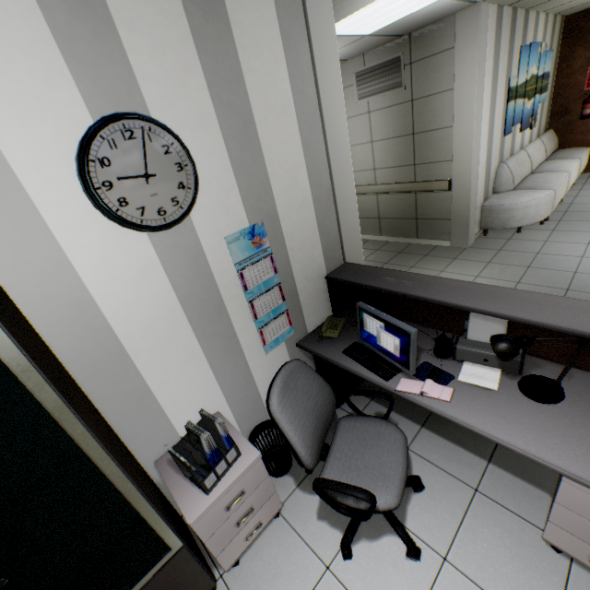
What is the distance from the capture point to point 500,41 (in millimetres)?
4383

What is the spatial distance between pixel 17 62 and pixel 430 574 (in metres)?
3.26

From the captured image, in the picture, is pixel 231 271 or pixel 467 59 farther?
pixel 467 59

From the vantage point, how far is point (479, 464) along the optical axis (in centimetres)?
217

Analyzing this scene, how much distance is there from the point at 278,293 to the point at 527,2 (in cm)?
583

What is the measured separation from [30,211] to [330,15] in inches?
93.8

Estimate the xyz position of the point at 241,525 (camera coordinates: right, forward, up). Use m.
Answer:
(-0.34, 1.89, -1.47)

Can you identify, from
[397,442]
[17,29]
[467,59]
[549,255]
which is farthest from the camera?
[549,255]

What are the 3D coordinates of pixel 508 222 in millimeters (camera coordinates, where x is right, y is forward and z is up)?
(3699, 5113, 1254)

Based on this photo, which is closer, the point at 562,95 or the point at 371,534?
the point at 371,534

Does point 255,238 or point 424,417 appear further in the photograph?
point 424,417

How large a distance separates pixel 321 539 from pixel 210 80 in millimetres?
2991

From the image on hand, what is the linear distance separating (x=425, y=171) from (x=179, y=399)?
5.21 metres

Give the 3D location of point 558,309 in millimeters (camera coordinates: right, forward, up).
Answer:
(1484, 1663, -81)

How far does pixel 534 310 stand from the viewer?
170 centimetres

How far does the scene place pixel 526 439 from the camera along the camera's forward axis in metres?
1.51

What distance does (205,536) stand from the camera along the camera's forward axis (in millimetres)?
1697

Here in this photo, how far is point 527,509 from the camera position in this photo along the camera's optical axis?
6.17 feet

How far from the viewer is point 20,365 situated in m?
0.98

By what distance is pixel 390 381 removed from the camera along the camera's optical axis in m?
2.03

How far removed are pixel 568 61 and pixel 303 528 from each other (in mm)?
10276

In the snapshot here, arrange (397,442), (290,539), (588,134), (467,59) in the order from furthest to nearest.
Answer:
(588,134) → (467,59) → (290,539) → (397,442)

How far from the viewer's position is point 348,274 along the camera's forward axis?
2635 millimetres
